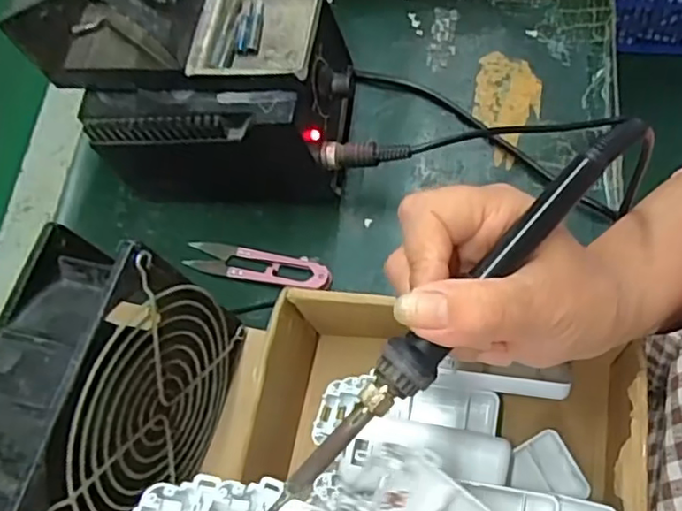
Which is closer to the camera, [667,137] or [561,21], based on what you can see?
[561,21]

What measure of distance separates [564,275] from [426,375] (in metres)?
0.070

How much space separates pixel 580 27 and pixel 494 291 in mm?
352

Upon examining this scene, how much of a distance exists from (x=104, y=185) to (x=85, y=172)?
0.68 inches

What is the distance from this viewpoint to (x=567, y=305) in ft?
0.765

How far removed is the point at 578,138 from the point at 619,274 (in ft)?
0.659

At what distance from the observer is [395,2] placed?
52.8 centimetres

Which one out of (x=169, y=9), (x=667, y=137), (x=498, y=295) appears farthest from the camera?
(x=667, y=137)

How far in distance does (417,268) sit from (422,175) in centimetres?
22.8

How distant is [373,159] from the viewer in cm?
42.1

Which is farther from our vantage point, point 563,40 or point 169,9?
point 563,40

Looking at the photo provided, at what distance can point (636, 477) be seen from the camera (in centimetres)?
27.6

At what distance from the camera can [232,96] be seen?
0.394m

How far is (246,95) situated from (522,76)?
0.700 feet

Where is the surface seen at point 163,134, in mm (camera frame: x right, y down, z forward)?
(-102, -71, 412)

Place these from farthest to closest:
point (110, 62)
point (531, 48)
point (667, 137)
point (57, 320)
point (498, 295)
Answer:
point (667, 137), point (531, 48), point (110, 62), point (57, 320), point (498, 295)

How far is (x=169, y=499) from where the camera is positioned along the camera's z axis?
10.22 inches

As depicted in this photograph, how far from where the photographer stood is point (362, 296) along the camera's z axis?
0.343 meters

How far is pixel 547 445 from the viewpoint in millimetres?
344

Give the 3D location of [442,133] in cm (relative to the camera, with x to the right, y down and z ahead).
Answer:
(7.8, -8.9, 46.5)

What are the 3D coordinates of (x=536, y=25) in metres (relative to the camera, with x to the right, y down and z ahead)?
(0.156, -0.181, 0.489)

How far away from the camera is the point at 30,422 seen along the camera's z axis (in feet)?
0.804

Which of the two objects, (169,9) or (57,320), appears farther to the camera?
(169,9)
